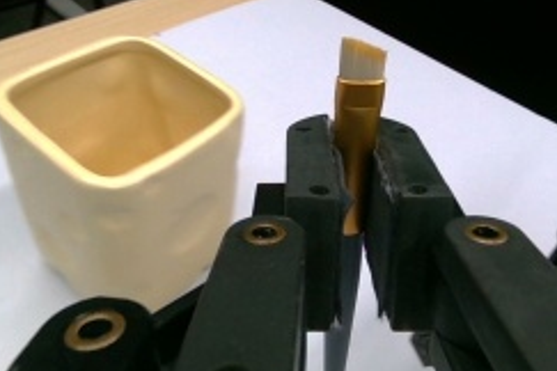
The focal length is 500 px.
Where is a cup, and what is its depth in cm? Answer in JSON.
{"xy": [118, 120], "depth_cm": 26.3}
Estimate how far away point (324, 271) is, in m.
0.082
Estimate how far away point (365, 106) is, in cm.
9.9
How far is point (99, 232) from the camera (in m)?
0.192
